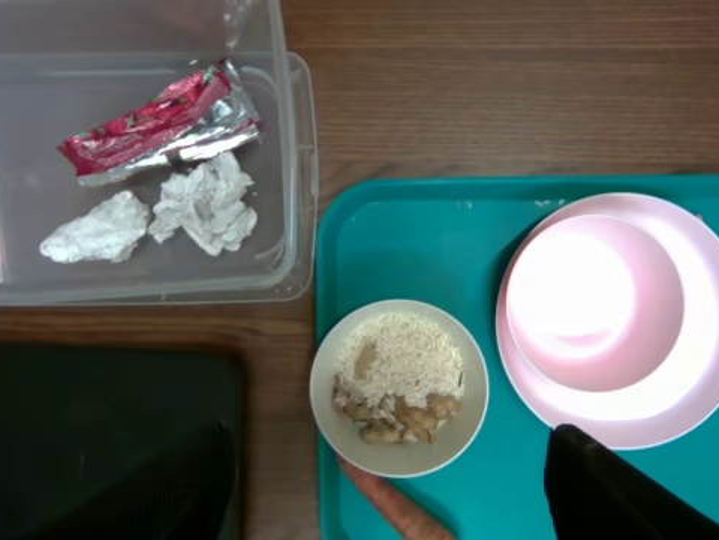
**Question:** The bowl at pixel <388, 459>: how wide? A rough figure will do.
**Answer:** about 12 centimeters

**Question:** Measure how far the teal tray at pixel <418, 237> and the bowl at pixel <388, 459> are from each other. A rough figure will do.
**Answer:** about 16 centimeters

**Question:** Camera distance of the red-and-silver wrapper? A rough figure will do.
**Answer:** about 34 centimeters

